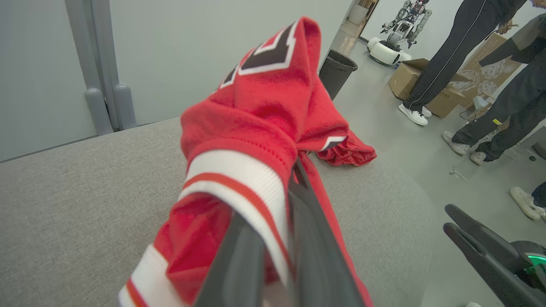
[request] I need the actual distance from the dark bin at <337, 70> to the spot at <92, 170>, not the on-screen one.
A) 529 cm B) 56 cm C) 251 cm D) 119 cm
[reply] D
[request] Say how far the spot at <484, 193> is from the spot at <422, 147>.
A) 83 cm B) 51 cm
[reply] B
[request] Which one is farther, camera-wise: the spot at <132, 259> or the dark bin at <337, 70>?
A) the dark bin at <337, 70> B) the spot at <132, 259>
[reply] A
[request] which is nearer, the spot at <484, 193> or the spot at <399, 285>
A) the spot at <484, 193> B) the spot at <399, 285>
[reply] B
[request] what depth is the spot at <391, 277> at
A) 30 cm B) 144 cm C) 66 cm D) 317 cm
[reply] A
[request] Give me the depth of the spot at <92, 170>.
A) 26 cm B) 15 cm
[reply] A
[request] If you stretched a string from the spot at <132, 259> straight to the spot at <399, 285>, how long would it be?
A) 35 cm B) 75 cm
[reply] A
